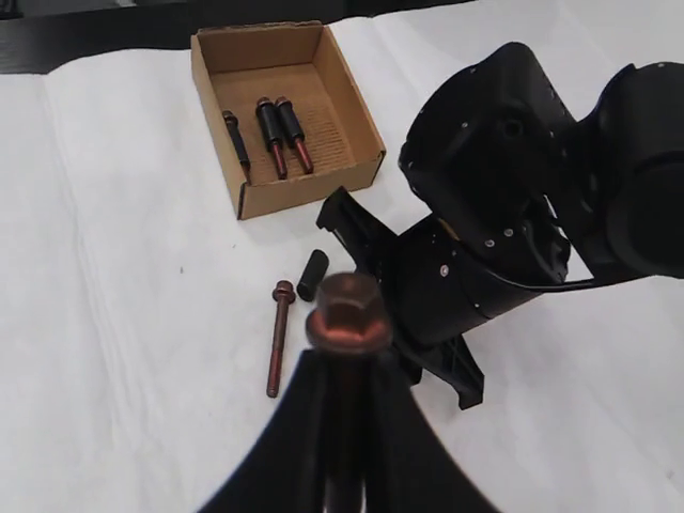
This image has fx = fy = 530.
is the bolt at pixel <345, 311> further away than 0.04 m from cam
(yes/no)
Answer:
Yes.
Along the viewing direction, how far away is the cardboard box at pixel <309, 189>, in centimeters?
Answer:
Approximately 40.8 cm.
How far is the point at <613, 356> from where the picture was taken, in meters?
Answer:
Approximately 0.421 m.
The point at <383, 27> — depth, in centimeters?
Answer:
Approximately 58.0 cm.
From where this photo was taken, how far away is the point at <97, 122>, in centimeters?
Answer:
Approximately 42.5 cm.
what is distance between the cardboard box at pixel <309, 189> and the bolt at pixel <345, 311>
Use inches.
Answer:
Approximately 12.3 in.
